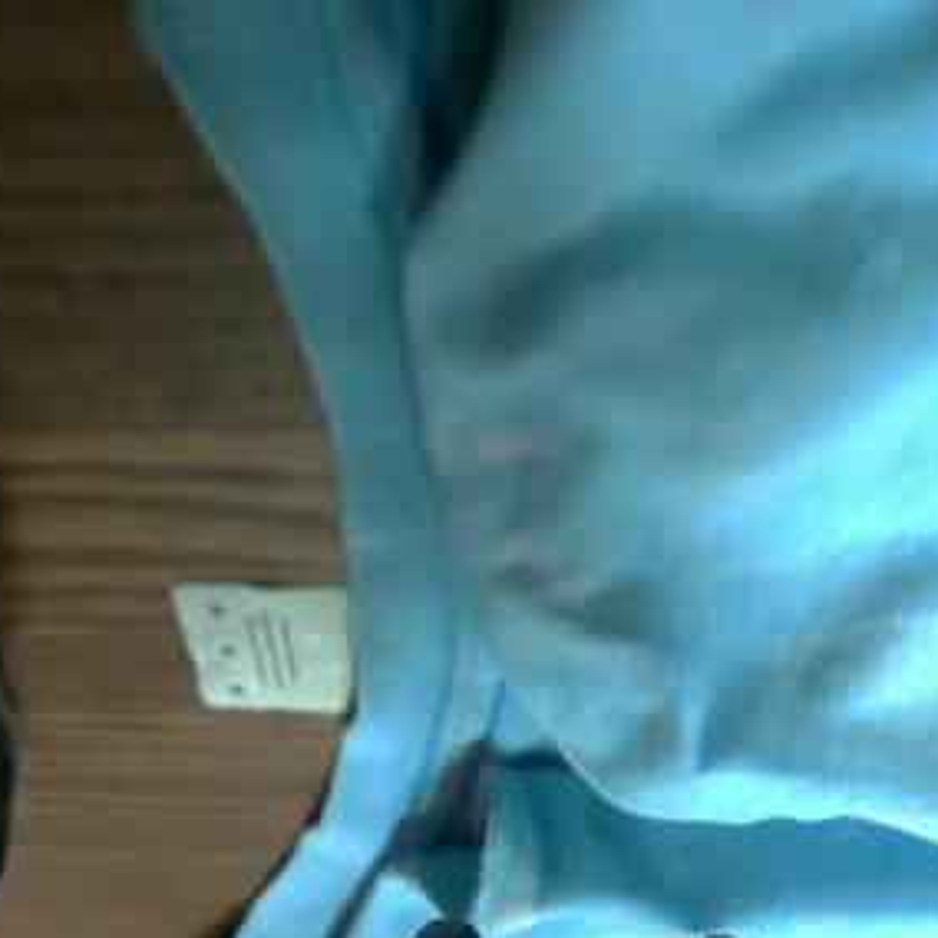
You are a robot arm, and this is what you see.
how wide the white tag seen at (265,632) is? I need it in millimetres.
23 millimetres
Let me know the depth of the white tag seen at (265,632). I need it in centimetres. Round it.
16 centimetres
